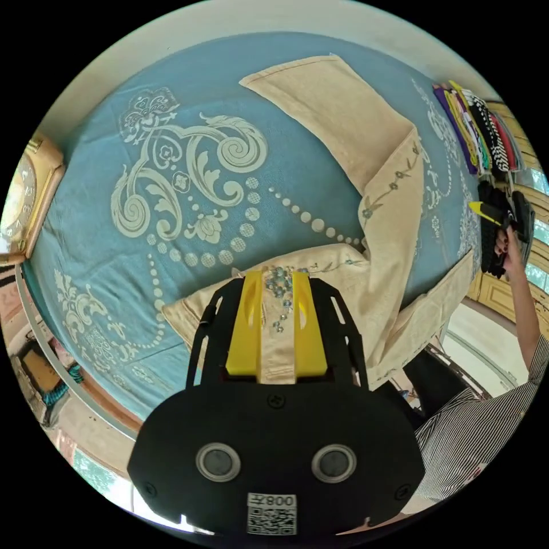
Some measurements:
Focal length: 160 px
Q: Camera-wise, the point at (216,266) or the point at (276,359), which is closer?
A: point at (216,266)
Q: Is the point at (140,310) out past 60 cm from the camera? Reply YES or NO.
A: NO.
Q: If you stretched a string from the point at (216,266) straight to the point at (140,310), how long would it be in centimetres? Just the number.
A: 19.4
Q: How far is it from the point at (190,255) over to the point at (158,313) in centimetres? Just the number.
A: 14.0
